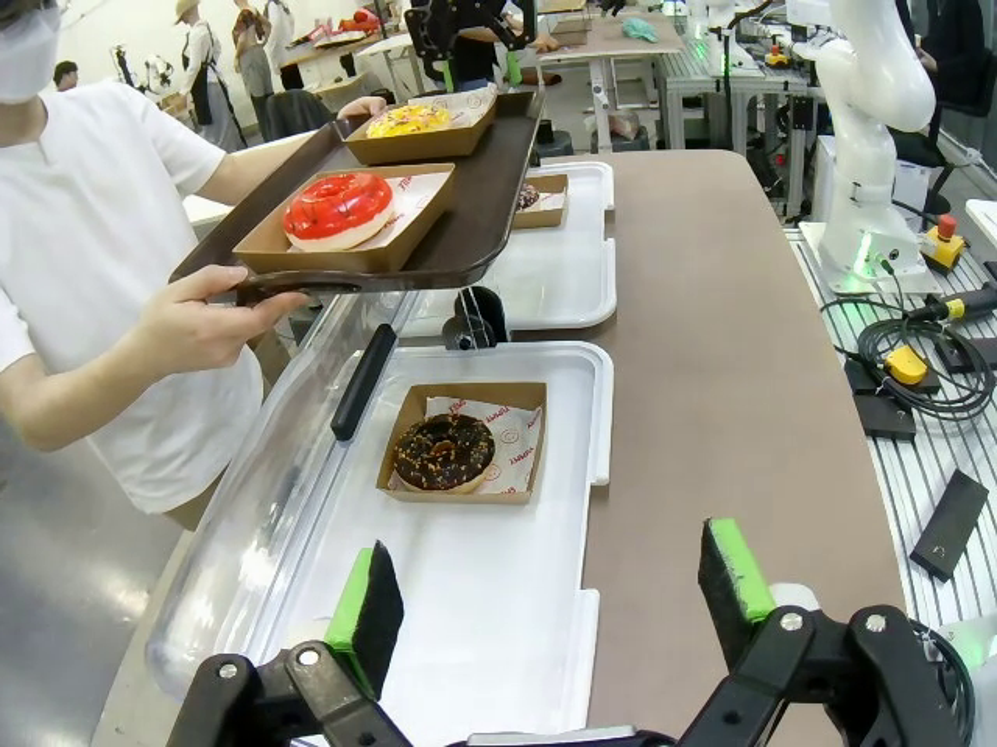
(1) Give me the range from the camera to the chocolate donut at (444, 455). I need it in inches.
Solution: 19.9
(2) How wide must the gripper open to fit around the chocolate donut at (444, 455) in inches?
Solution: 3.6
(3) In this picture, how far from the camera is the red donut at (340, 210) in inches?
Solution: 16.1
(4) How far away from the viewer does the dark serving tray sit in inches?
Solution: 17.7
